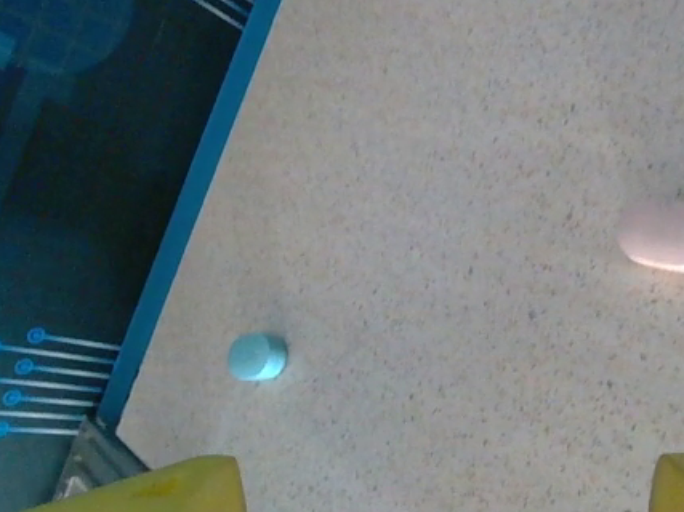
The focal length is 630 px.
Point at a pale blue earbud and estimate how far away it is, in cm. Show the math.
Pixel: (257, 357)
Opposite edges: (229, 357), (287, 357)
Apparent span = 287 − 229 = 58 px
Actual span ≈ 5.4 cm
Depth = focal length × actual span ÷ apparent span = 630 × 5.4 ÷ 58 = 58.7 cm
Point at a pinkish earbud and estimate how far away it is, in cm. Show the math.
Pixel: (667, 234)
Opposite edges: (669, 200), (669, 271)
Apparent span = 271 − 200 = 71 px
Actual span ≈ 4.2 cm
Depth = focal length × actual span ÷ apparent span = 630 × 4.2 ÷ 71 = 37.3 cm
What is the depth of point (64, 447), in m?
0.744
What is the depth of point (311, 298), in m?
0.571
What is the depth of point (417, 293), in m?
0.499
